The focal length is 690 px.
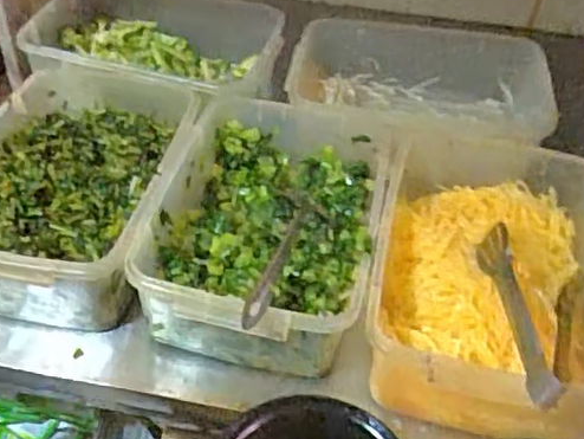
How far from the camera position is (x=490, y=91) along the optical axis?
34.76 inches

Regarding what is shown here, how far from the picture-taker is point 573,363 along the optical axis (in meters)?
0.601

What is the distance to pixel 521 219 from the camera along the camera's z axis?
0.695 meters

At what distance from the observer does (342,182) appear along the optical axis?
76.5cm

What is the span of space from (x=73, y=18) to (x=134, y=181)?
343 millimetres

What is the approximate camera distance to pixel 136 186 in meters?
0.698

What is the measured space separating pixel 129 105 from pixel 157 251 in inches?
9.75

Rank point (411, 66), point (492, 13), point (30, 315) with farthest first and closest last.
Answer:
1. point (492, 13)
2. point (411, 66)
3. point (30, 315)

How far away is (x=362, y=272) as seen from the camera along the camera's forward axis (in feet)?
1.954

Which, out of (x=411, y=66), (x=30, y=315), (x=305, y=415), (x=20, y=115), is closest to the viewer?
(x=305, y=415)

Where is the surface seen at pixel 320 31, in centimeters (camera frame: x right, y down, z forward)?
(3.7, -24.3, 89.3)

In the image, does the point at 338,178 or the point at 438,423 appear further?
the point at 338,178

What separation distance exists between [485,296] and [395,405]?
127mm

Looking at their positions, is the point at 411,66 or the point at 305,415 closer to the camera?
the point at 305,415

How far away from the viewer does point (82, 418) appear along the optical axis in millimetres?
1130

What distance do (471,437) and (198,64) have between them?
23.10 inches

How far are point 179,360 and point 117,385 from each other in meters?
0.059

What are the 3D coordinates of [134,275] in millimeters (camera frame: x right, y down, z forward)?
(-134, 47, 577)

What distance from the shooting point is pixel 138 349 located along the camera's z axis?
0.636 meters

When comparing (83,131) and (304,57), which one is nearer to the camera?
(83,131)

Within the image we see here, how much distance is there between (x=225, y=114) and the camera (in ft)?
2.527

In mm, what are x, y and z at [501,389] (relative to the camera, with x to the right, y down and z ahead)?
(156, 127, 514)

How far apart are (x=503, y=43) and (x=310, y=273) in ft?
1.355
